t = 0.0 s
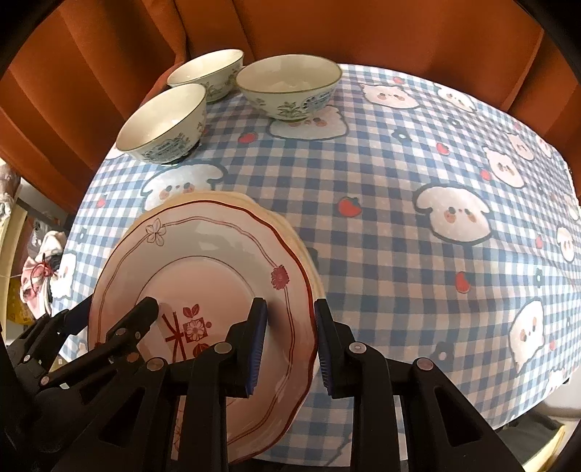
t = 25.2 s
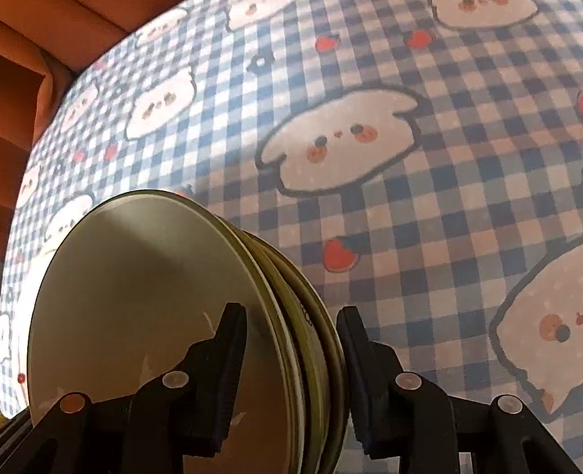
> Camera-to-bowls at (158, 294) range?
13.5 centimetres.
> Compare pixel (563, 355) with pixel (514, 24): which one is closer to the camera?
Pixel (563, 355).
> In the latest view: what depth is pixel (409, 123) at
20.6 centimetres.
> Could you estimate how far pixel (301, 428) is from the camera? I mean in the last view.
7.3 centimetres.
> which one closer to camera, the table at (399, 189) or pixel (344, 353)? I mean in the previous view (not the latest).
Pixel (344, 353).
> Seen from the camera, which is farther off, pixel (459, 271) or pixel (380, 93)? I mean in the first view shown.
Pixel (380, 93).
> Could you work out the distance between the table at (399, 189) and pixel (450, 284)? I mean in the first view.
11.1 centimetres.
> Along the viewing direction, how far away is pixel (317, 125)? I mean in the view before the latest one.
25.1 centimetres.
